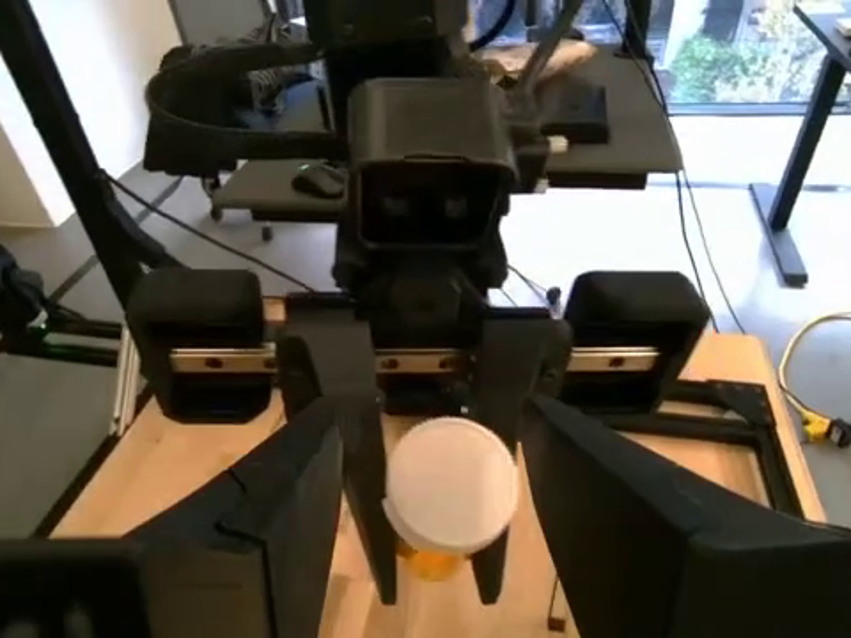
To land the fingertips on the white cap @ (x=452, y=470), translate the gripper 0 centimeters to the right, 1 centimeter down and 0 centimeters back.
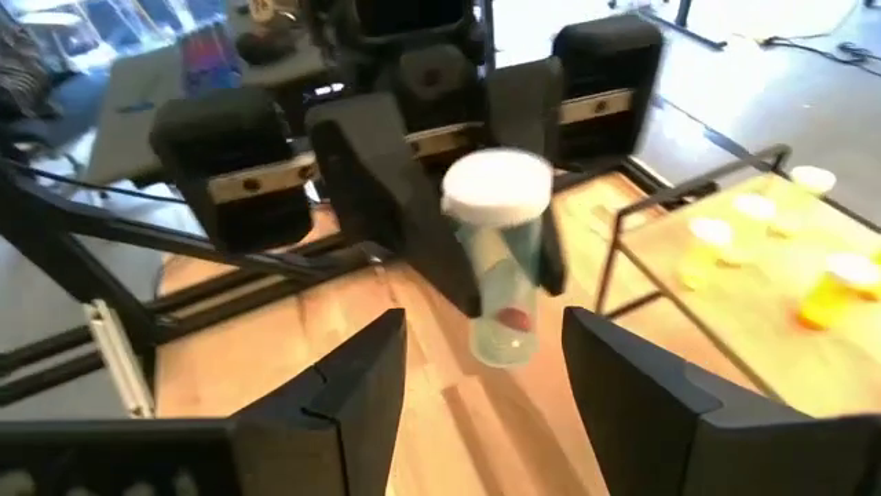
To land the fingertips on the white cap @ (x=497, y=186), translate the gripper 0 centimeters to the right, 3 centimeters up and 1 centimeter forward.
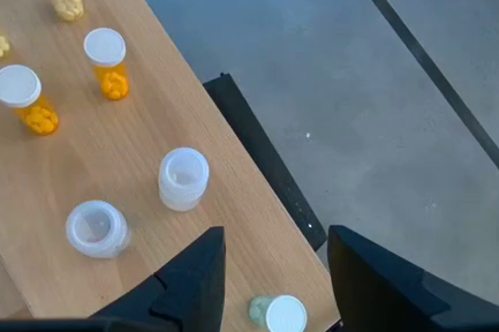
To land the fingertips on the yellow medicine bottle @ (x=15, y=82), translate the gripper 15 centimeters to the left, 3 centimeters up and 14 centimeters forward.
